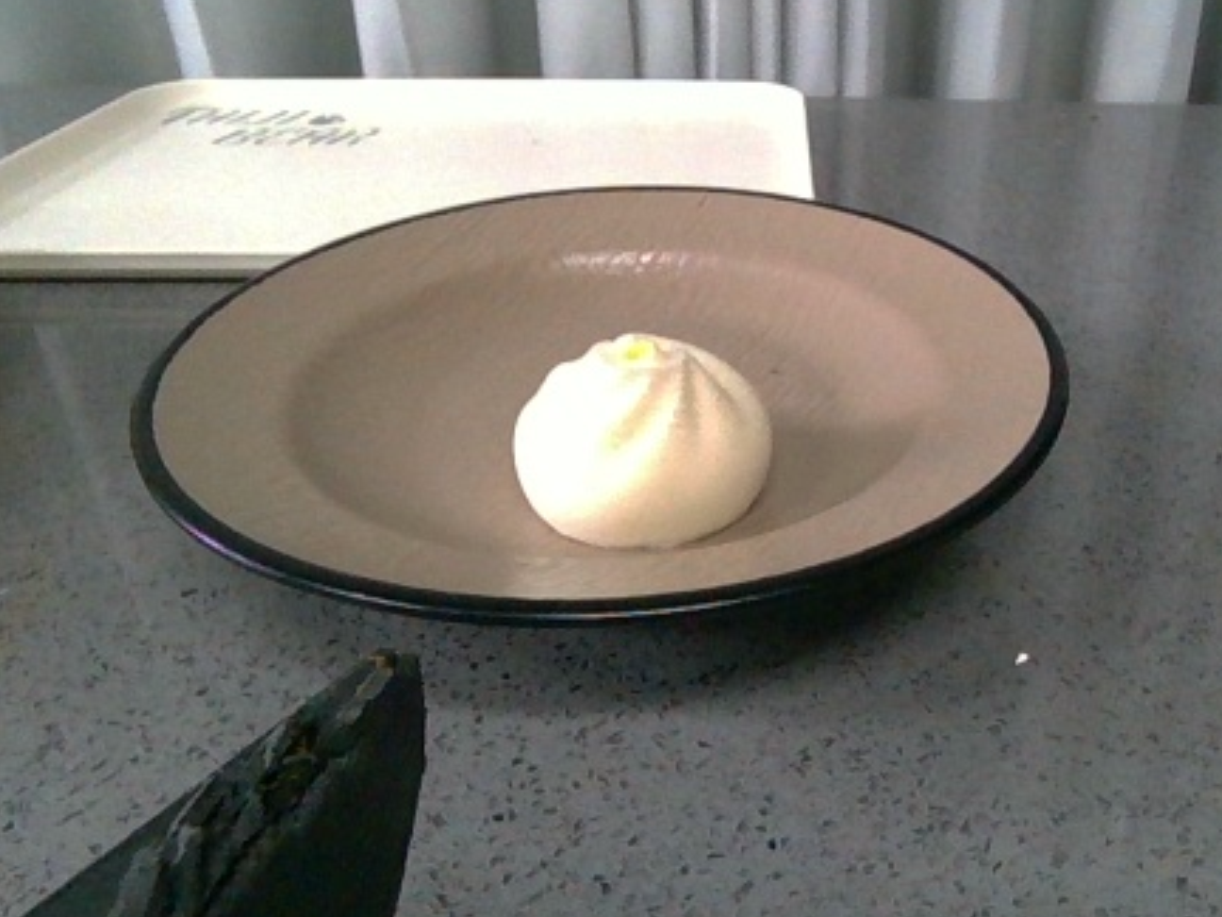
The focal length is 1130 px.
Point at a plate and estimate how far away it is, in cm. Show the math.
Location: (321, 431)
Opposite edges: (134, 449), (1063, 359)
Span in pixels = sqrt((1063 - 134)^2 + (449 - 359)^2) = 933 px
True span ≈ 21.2 cm
Distance from the camera = focal length * true span / span in pixels = 1130 * 21.2 / 933 = 25.7 cm
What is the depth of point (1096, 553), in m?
0.290
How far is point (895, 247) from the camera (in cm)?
34.6
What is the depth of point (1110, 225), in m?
0.502
